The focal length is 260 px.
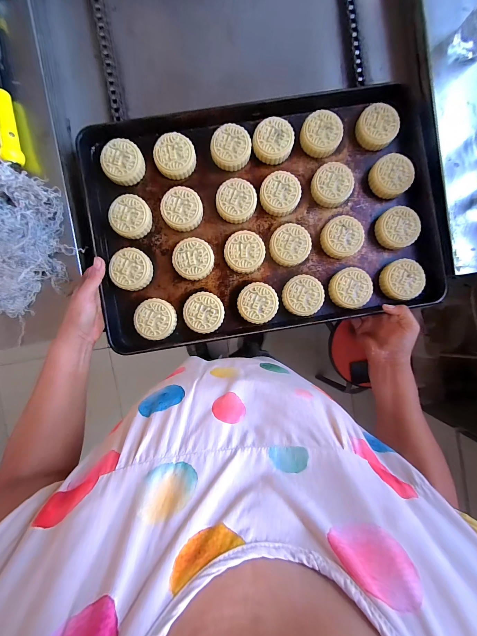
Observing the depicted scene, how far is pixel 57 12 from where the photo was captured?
0.495 meters

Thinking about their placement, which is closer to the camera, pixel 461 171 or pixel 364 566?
pixel 364 566

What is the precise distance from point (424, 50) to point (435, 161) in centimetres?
18.1

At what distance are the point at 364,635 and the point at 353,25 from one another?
2.601 ft

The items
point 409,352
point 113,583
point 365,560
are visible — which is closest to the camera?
point 113,583

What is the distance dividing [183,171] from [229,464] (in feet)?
1.519

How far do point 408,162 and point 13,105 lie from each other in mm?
677

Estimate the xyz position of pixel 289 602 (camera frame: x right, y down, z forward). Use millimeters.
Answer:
(29, 161, 149)

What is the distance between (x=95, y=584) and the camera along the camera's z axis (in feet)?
0.488

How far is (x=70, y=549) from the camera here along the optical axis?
0.523 ft

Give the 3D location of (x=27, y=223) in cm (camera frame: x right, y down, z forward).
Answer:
(-33.1, -14.9, 41.3)

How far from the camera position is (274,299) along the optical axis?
18.11 inches

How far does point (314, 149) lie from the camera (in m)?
0.468

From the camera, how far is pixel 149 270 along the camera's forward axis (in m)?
0.460

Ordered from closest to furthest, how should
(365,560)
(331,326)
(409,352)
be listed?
1. (365,560)
2. (409,352)
3. (331,326)

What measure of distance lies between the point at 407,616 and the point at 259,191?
0.511 meters

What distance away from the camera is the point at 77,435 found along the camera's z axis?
14.67 inches

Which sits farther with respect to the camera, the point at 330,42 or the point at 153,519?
the point at 330,42

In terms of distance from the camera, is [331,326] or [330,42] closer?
[330,42]

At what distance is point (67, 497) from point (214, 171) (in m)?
0.505

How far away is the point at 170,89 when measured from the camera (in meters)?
0.515

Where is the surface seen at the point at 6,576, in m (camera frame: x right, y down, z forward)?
(-0.135, 0.150, 0.153)

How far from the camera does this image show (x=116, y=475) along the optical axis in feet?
0.658
